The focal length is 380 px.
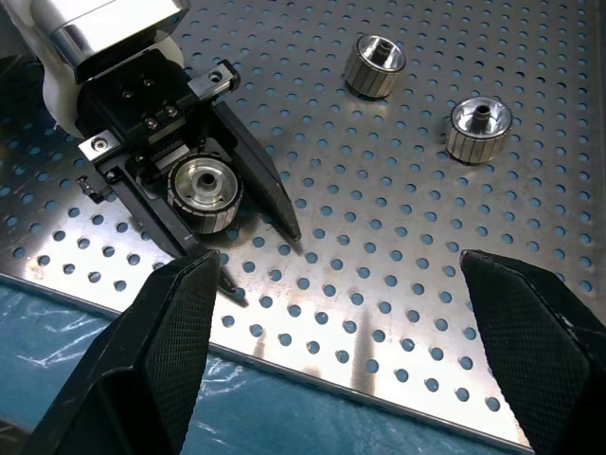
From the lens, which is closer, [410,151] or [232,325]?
[232,325]

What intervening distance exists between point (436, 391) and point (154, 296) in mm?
153

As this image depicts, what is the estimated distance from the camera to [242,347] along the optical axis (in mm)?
179

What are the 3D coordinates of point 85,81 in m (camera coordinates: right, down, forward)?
(-0.086, -0.059, 0.148)

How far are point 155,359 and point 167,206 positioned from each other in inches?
4.45

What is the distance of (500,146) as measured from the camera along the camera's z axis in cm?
22.2

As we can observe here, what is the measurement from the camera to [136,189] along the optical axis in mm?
160

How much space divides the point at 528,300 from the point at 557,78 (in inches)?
10.95

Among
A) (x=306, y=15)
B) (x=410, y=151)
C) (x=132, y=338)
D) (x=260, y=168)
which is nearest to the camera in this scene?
(x=132, y=338)

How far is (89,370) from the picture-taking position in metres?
0.058

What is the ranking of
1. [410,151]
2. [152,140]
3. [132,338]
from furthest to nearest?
1. [410,151]
2. [152,140]
3. [132,338]

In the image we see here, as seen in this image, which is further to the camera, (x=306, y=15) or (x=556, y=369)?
(x=306, y=15)

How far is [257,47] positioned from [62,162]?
154mm

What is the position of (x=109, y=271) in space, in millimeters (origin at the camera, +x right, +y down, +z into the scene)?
(-97, 23, 191)

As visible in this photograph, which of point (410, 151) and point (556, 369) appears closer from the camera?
point (556, 369)

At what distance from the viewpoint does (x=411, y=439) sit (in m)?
0.168

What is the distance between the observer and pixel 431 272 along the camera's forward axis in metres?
0.203

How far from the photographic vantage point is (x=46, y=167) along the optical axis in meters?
0.218

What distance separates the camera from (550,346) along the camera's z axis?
6.6cm

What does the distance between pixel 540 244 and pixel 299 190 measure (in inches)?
5.67

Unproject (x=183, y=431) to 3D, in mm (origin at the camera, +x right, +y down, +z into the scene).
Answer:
(-22, 40, 72)

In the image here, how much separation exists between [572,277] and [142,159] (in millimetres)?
235

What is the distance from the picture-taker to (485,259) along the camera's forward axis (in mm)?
92
